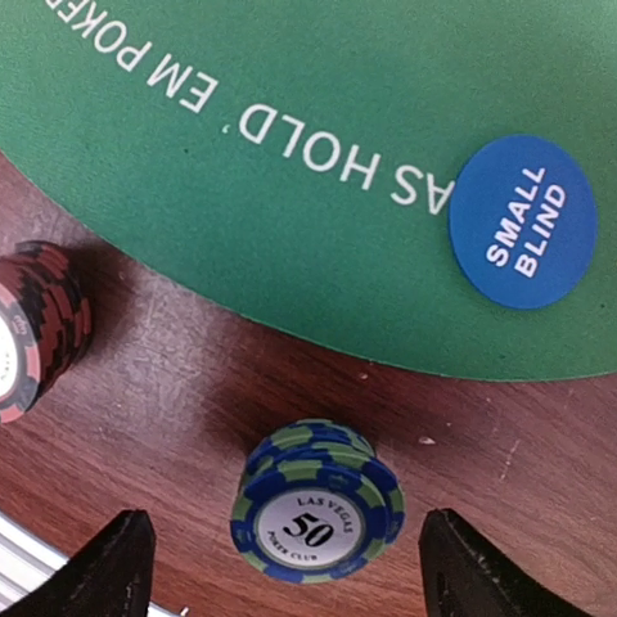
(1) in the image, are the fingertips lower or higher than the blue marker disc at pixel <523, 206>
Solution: lower
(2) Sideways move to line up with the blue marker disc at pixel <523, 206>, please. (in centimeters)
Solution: right: 6.4
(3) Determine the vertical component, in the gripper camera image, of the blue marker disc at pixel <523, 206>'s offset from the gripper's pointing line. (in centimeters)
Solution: up: 7.0
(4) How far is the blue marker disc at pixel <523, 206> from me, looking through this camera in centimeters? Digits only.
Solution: 10.4
